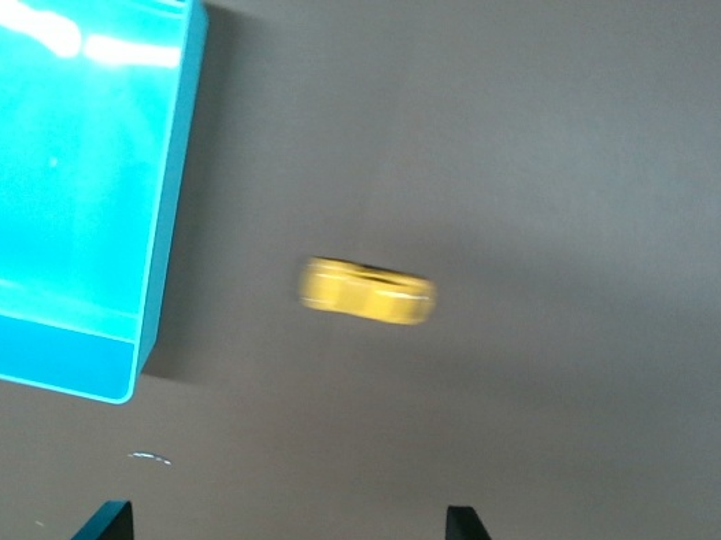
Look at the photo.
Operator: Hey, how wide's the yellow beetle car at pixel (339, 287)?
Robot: 47 millimetres
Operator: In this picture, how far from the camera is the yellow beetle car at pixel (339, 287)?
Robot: 501 millimetres
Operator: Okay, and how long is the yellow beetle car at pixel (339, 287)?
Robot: 129 millimetres
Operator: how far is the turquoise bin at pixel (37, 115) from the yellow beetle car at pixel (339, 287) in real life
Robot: 301 millimetres
